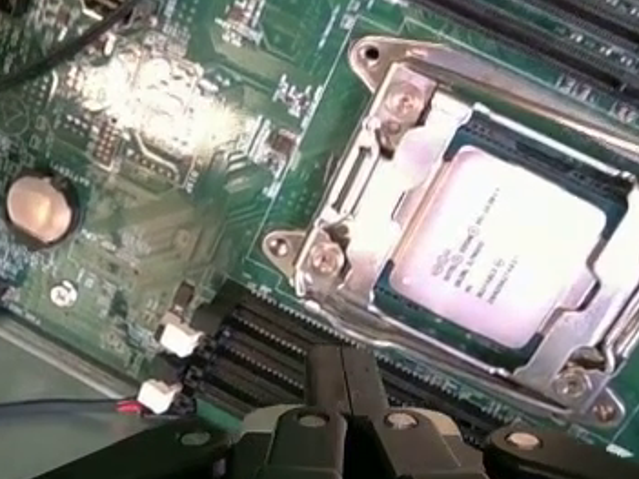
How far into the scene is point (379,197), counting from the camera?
Close to 7.0 in.

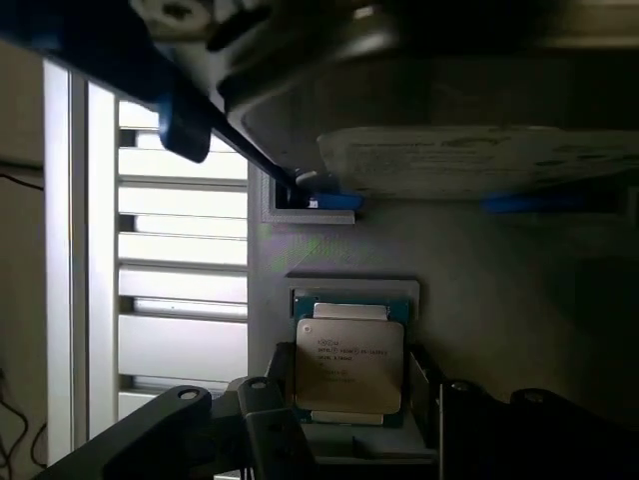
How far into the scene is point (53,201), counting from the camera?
Close to 7.4 in.

